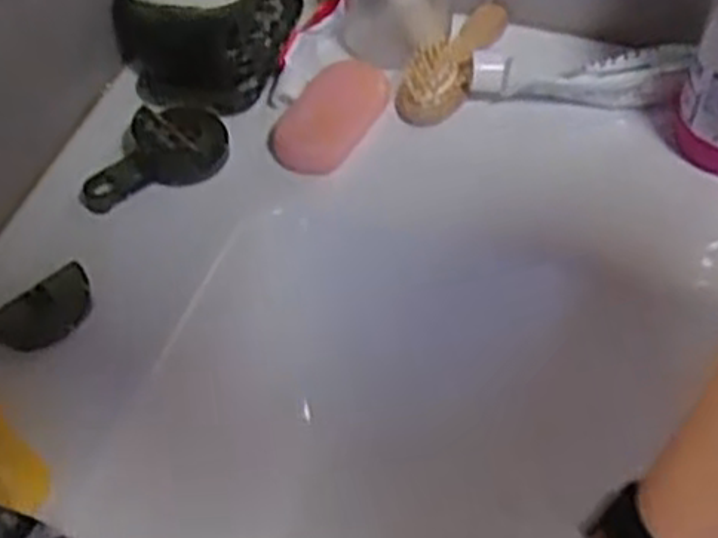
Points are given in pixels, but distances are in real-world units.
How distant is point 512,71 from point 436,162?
0.237ft

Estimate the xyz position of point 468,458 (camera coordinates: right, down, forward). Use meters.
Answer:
(0.061, 0.106, 0.576)

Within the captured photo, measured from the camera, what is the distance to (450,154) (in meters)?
0.64

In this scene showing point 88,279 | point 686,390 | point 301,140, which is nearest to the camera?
point 686,390

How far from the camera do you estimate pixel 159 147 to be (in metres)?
0.60

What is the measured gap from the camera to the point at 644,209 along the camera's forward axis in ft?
2.02

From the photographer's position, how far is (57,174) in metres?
0.59

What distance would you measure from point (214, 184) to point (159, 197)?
33 mm

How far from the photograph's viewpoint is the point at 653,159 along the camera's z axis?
0.63 metres

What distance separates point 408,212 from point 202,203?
12.2 centimetres

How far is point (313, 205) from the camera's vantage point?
0.61 meters

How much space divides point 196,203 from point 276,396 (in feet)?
0.41

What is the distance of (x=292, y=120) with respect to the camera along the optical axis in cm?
63.0

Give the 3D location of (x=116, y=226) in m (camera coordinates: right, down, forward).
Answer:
(-0.140, -0.025, 0.589)

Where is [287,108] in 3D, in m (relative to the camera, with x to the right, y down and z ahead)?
(-0.045, -0.100, 0.635)

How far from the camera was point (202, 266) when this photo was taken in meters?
0.58

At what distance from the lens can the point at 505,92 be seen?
2.093ft

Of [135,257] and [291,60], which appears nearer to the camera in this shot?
[135,257]

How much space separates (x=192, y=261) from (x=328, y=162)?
10.5 cm

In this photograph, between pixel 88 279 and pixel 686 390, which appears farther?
pixel 88 279

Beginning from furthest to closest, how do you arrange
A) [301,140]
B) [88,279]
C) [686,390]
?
1. [301,140]
2. [88,279]
3. [686,390]

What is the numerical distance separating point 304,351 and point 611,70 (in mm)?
257

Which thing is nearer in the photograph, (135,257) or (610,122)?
(135,257)
